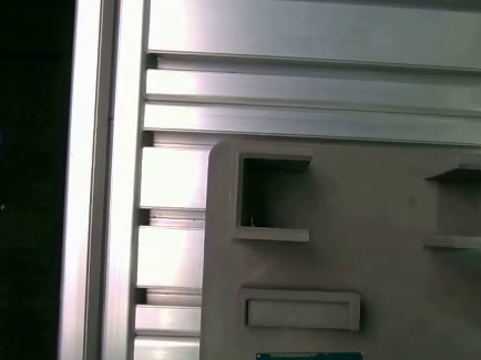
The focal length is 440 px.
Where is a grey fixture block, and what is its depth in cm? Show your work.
Position in the image: (302, 309)
Opposite edges: (243, 307), (360, 312)
Span in the image = √((360 - 243)² + (312 - 307)²) = 117 px
Actual span ≈ 5.5 cm
Depth = focal length × actual span / span in the image = 440 × 5.5 / 117 = 20.7 cm
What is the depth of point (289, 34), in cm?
22.6
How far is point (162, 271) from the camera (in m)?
0.22
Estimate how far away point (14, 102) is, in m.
1.06
